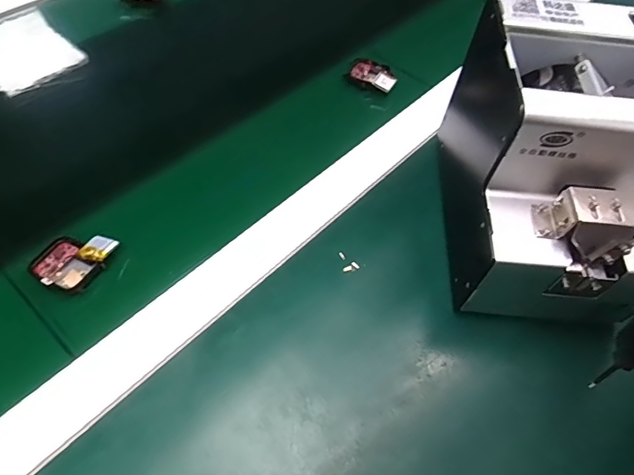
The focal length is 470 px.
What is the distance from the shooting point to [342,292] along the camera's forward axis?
1.153 ft

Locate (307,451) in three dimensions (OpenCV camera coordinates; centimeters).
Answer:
(-0.6, 13.1, 28.9)

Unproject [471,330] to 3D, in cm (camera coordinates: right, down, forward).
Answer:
(11.3, 6.8, 33.7)

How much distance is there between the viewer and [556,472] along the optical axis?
28.9 cm

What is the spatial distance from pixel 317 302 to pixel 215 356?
0.265ft

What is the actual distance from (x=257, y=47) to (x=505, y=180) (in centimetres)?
49.9

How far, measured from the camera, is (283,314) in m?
0.339

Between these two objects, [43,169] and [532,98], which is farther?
[43,169]

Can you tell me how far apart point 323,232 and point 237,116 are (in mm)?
448

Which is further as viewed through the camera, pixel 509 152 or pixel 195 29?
pixel 195 29

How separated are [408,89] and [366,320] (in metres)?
0.274

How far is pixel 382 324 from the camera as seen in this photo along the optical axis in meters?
0.341

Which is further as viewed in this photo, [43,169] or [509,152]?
[43,169]

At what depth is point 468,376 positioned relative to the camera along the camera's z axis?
1.050 ft

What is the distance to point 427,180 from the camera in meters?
0.418

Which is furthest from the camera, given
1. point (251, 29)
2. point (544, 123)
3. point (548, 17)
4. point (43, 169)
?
point (43, 169)

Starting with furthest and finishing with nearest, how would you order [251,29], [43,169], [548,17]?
[43,169], [251,29], [548,17]

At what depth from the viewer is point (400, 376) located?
31.5 cm

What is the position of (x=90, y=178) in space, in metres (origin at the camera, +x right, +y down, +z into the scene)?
(-0.378, -0.099, 0.801)

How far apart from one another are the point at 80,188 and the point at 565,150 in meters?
0.761

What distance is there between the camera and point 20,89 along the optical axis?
0.716 metres

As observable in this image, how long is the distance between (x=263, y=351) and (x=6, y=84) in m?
0.647

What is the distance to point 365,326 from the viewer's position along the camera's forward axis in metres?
0.338
